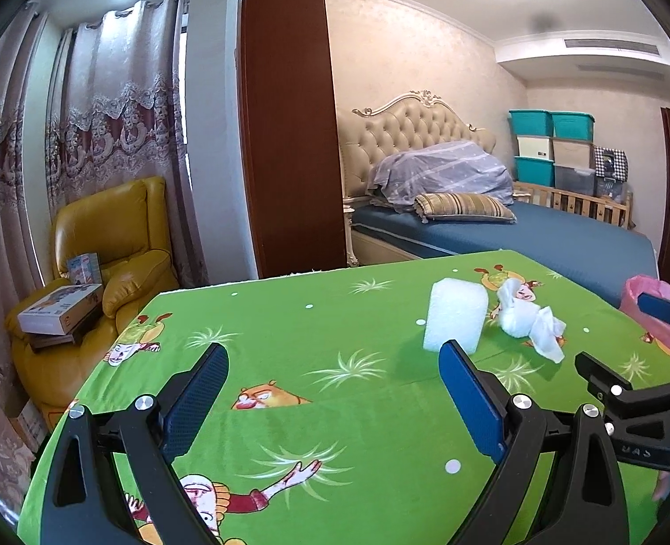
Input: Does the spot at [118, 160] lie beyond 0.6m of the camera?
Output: Yes.
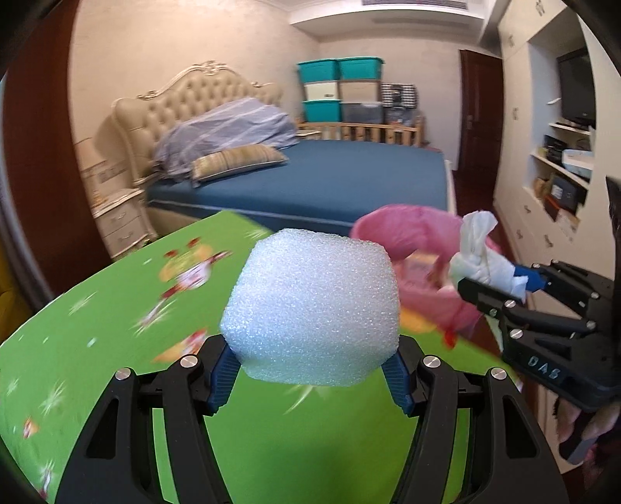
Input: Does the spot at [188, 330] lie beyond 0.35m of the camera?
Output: No.
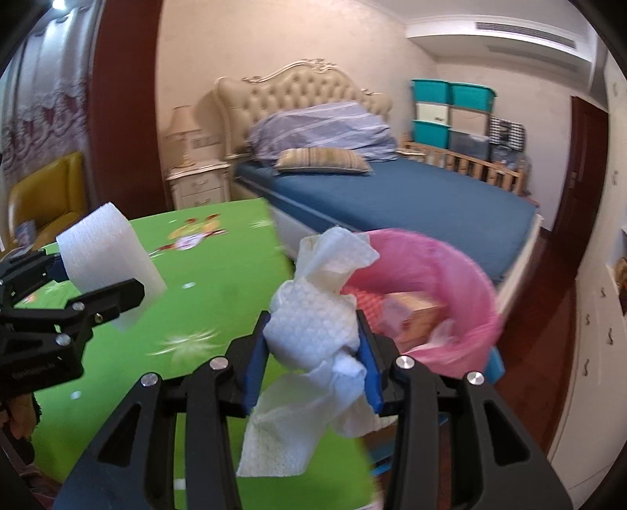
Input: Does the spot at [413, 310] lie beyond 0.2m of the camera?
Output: Yes.
